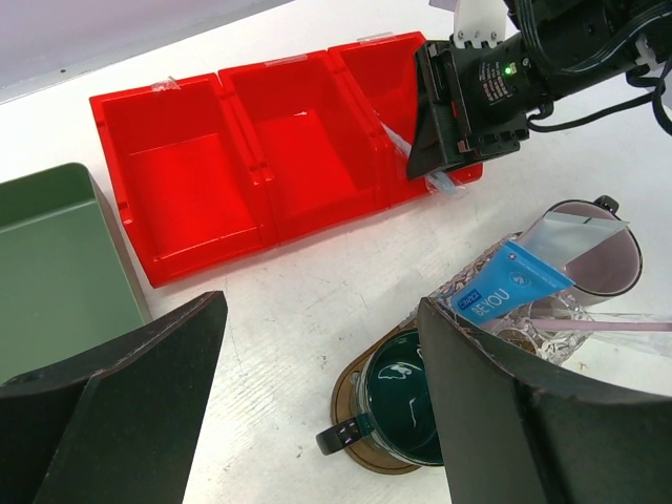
Side offset from my fingertips to the blue toothpaste tube at [511, 289]?
(a) left: 0.121 metres
(b) right: 0.121 metres
b
By how much, and which way, is the green square box at [54, 264] off to the side of the gripper?
(a) left: 0.260 metres
(b) right: 0.260 metres
a
How far must the end effector move forward until its tips are level with the green mug at [403, 416]?
(a) 0.126 metres
(b) 0.032 metres
(c) 0.063 metres
b
